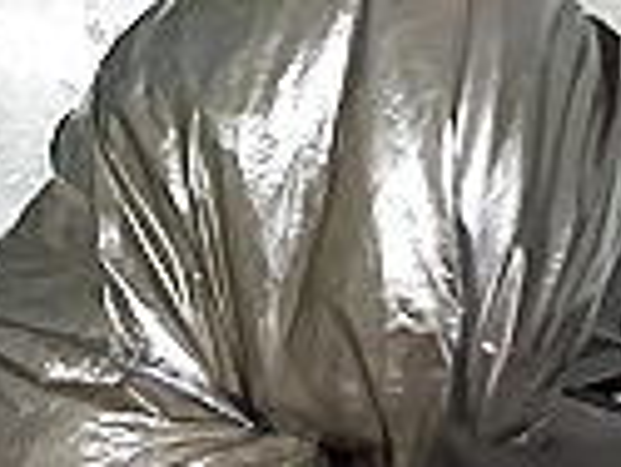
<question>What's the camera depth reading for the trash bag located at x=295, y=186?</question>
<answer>13.1 cm.</answer>
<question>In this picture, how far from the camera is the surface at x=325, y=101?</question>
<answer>About 13.1 cm.</answer>
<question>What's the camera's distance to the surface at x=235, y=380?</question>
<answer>The depth is 13.4 cm.</answer>
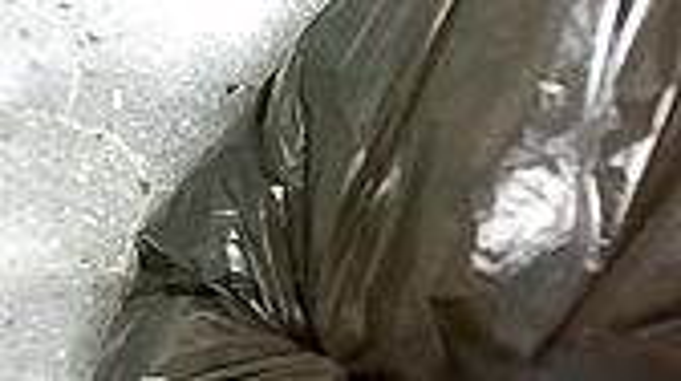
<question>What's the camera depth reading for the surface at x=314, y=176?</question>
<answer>13.1 cm.</answer>
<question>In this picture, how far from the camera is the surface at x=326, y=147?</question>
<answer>About 13.1 cm.</answer>
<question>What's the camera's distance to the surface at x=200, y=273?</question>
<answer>The depth is 14.1 cm.</answer>
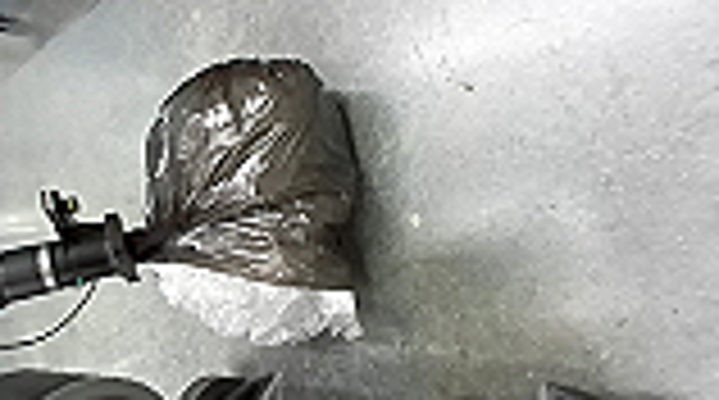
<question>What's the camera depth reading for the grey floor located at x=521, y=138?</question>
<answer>45.7 cm.</answer>
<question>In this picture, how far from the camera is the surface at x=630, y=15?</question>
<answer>About 39.5 cm.</answer>
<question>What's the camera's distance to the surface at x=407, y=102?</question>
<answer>The depth is 53.0 cm.</answer>
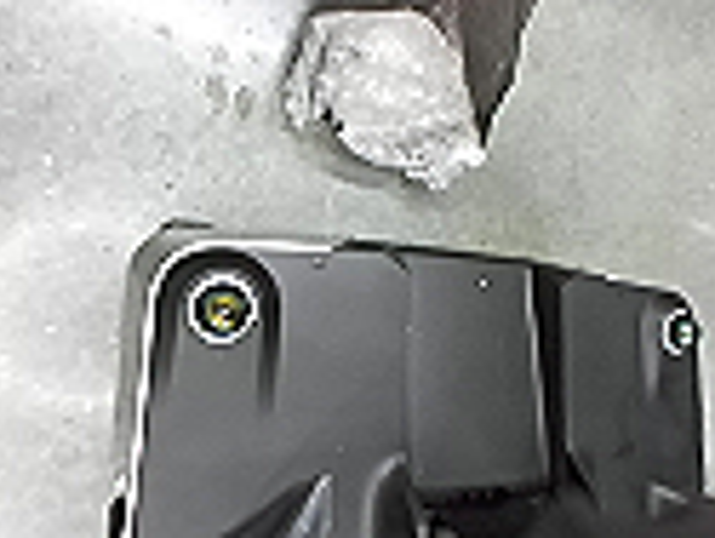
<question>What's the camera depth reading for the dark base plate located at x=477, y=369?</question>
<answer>56.5 cm.</answer>
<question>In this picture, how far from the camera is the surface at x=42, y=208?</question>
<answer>About 66.3 cm.</answer>
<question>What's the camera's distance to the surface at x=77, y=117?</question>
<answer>The depth is 67.1 cm.</answer>
